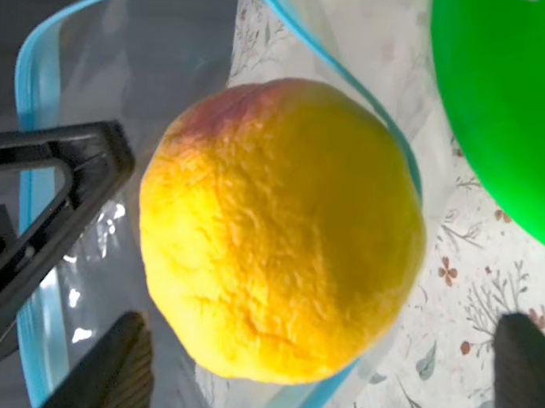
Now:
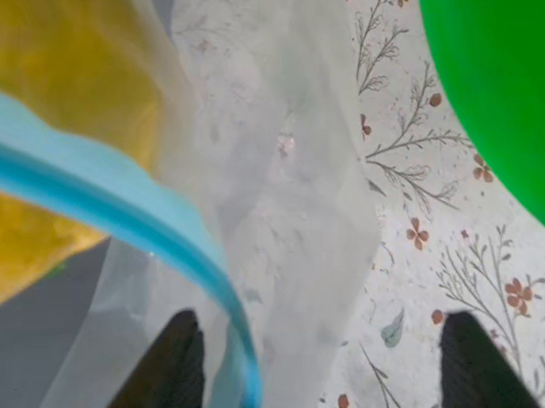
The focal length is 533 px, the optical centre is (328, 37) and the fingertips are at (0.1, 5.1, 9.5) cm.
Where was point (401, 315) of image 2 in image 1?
[433, 348]
